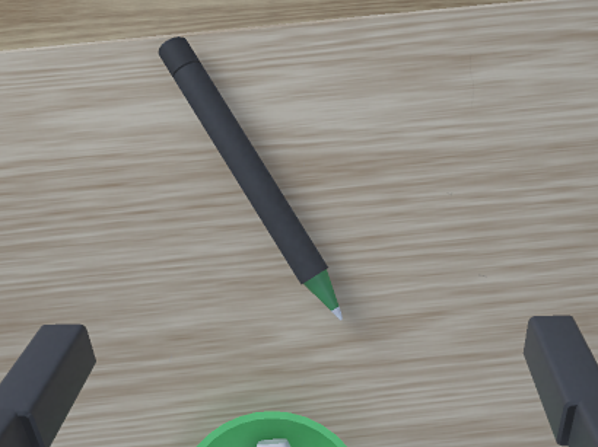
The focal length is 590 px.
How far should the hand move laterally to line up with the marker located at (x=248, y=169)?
3.6 centimeters to the left or so.
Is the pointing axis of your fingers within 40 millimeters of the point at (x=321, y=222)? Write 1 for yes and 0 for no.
0
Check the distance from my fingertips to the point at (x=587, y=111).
I'd put it at 20.4 centimeters.
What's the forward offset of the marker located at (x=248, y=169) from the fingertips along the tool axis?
14.1 centimeters forward.
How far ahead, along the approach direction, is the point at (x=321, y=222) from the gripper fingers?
14.1 centimeters along the approach axis.
